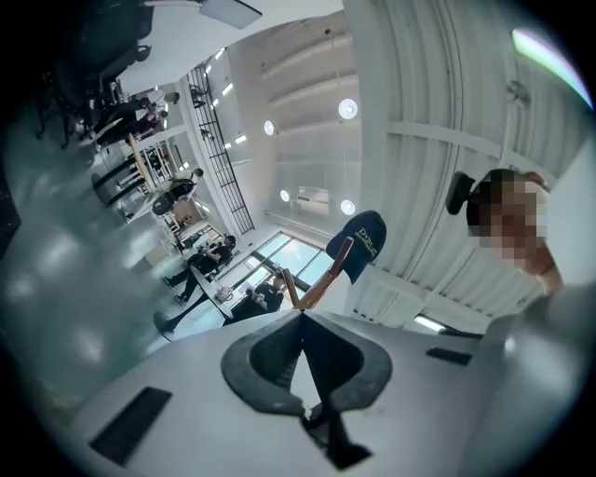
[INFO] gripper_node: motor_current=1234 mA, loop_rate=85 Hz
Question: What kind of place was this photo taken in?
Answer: It was taken in a large indoor workspace with a high white ceiling.

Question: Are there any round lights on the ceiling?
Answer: Yes, there are several round lights on the ceiling.

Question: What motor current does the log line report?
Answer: The log line reports a motor current of 1234 mA.

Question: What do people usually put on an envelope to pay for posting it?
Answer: A postage stamp

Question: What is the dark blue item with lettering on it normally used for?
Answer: Wearing on the head

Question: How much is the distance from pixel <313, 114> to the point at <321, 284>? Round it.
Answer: 5.8 m

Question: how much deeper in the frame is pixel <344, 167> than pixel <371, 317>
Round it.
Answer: 1.3 m

